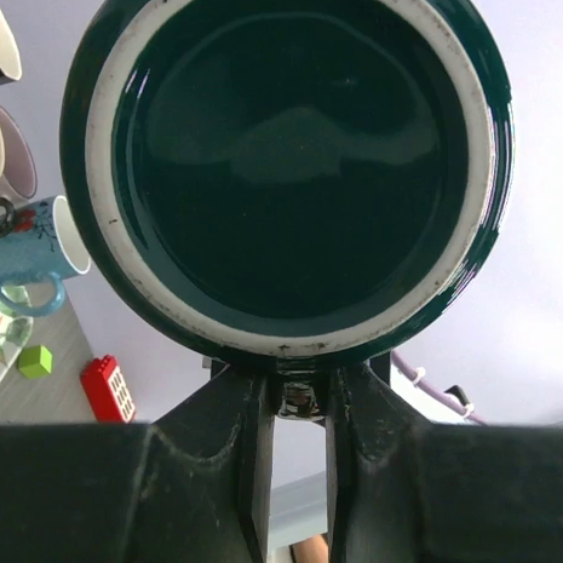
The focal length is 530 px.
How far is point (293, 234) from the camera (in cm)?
10.1
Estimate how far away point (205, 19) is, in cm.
8.9
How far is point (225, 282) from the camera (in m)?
0.10
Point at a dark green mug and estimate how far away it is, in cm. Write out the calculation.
Position in the image: (285, 132)
Endpoints: (63, 174), (509, 174)
Apparent size = 509 - 63 = 446 px
Physical size ≈ 8.1 cm
Distance = focal length * physical size / apparent size = 530 * 8.1 / 446 = 9.6 cm
